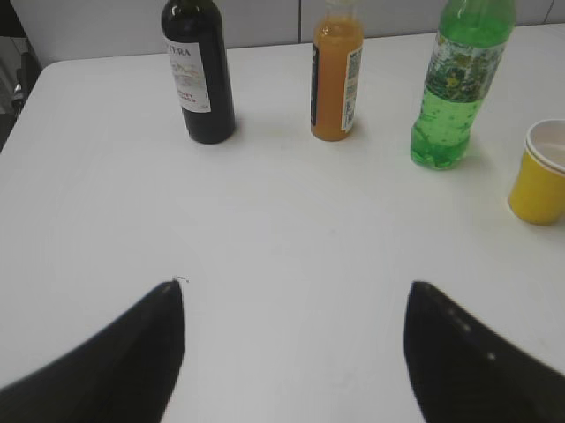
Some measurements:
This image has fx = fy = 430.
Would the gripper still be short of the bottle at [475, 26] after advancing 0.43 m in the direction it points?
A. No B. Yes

A

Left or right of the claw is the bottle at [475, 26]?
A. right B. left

A

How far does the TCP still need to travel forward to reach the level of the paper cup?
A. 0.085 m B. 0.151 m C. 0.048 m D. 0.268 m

D

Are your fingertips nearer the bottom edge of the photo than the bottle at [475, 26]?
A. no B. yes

B

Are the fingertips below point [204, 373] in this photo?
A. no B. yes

A

